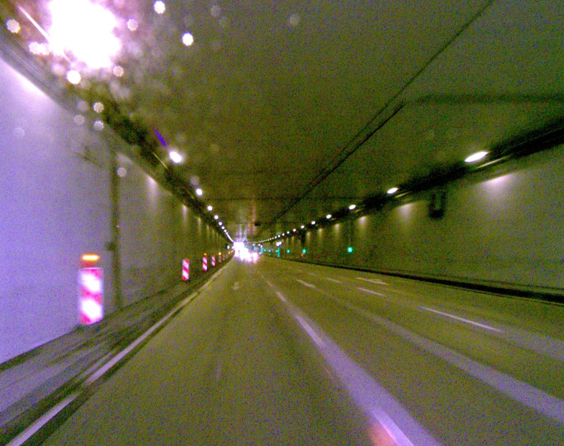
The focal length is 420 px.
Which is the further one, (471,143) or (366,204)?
(366,204)

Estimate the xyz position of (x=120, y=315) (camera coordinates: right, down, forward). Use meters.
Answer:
(-4.10, 2.30, 9.99)

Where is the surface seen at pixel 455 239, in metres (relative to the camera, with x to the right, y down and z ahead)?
(7.53, 0.80, 19.28)

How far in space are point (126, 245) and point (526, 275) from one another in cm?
1292

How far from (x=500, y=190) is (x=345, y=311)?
358 inches

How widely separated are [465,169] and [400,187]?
26.8 ft

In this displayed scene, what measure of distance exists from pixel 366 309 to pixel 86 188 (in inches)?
285

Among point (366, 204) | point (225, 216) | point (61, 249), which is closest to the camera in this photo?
point (61, 249)

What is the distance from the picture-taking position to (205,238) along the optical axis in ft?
114

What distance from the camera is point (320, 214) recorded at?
42987 mm

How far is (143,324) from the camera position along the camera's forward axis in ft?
29.4

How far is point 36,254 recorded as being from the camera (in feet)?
20.2

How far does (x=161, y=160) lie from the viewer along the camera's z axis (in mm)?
15218

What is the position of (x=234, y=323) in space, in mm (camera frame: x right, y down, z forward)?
(-1140, 2295, 9294)

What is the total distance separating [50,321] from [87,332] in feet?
3.52

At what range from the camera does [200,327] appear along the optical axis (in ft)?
30.1

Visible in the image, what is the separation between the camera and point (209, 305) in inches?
514

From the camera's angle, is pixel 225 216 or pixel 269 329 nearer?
pixel 269 329

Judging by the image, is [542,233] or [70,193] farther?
[542,233]

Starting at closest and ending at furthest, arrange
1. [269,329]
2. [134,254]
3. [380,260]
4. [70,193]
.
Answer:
1. [70,193]
2. [269,329]
3. [134,254]
4. [380,260]

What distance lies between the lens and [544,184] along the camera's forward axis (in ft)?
45.7

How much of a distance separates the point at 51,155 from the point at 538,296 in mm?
12243

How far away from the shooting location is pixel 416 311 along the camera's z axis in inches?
402
